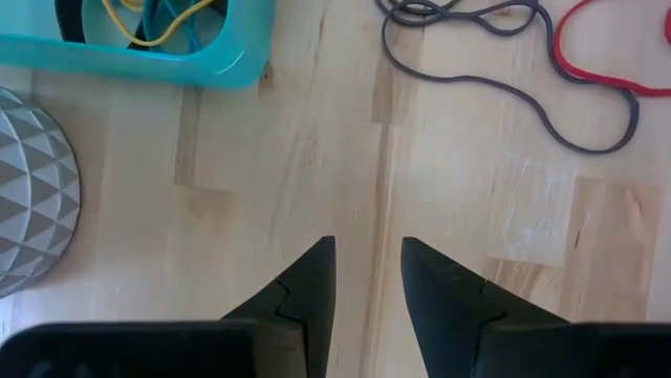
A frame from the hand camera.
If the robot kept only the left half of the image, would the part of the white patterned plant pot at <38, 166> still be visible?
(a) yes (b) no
(a)
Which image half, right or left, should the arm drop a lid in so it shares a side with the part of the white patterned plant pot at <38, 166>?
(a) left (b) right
(a)
